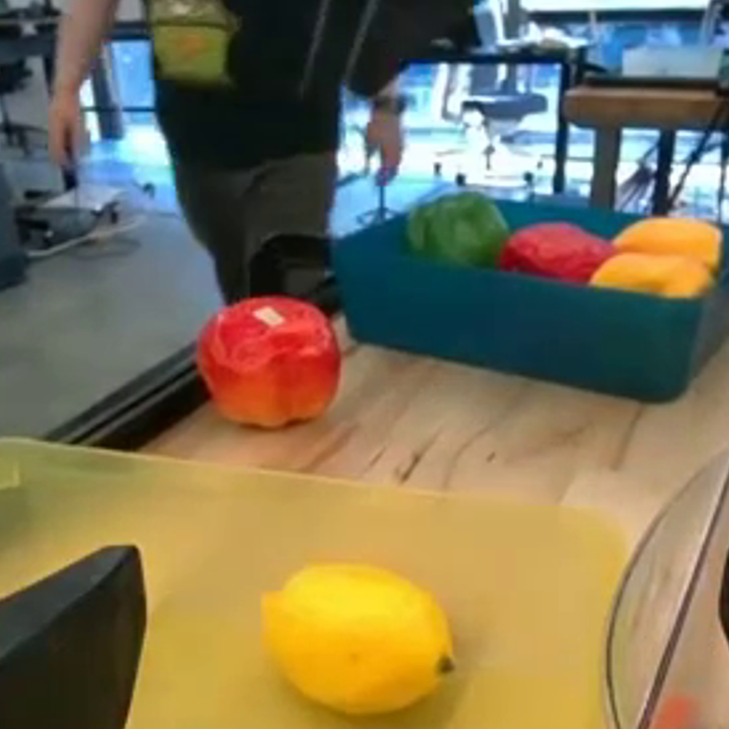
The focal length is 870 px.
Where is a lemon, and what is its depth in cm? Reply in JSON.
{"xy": [355, 626], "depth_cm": 27.5}
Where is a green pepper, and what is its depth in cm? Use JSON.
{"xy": [456, 227], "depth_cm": 60.7}
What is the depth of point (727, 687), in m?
0.304
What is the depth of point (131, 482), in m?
0.332
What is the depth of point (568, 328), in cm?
51.0
